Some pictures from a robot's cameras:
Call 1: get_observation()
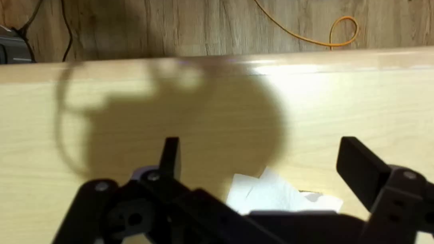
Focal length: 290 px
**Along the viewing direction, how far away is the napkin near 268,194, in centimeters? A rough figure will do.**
38 centimetres

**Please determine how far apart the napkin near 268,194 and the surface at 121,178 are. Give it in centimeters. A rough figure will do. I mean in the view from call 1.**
19 centimetres

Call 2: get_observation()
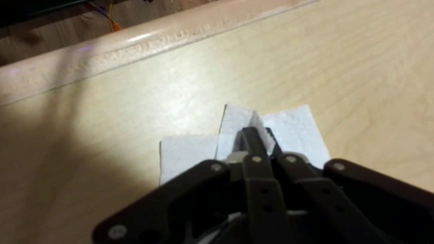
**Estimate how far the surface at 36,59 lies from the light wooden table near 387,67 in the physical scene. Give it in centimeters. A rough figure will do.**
23 centimetres

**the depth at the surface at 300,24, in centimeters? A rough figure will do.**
20 centimetres

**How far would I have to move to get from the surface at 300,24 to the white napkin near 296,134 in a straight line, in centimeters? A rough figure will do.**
8 centimetres

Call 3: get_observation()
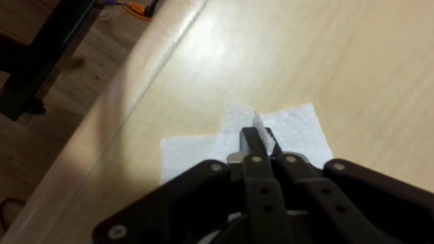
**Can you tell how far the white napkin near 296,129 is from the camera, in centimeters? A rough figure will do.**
18 centimetres

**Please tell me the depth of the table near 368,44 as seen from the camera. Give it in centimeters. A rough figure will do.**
19 centimetres

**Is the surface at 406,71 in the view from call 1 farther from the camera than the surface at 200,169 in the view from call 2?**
Yes

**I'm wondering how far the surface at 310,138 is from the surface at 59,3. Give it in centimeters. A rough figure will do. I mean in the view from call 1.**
115 centimetres

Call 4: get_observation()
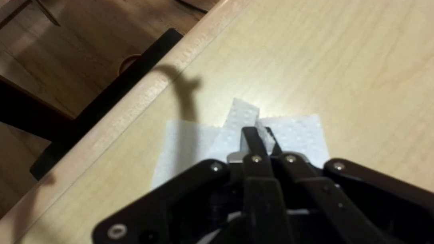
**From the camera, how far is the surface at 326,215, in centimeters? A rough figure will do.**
9 centimetres

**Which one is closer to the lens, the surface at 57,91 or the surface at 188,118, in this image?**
The surface at 188,118

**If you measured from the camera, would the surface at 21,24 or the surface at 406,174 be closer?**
The surface at 406,174

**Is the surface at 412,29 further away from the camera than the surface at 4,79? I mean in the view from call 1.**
Yes

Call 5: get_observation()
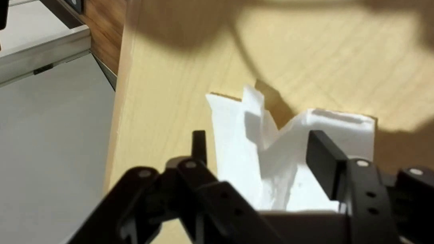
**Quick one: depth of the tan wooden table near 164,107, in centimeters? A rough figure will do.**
29 centimetres

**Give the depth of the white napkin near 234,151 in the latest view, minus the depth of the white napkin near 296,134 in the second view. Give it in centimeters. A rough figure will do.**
5 centimetres

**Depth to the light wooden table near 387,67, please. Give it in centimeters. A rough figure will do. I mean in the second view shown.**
21 centimetres

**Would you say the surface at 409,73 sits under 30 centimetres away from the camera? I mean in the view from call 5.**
Yes

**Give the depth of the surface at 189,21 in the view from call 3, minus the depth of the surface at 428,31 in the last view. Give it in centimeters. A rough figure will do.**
5 centimetres

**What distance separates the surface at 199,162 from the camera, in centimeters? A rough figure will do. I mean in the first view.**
37 centimetres

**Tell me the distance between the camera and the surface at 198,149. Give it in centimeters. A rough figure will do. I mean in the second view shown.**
18 centimetres

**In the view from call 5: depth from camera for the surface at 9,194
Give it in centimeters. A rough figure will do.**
128 centimetres

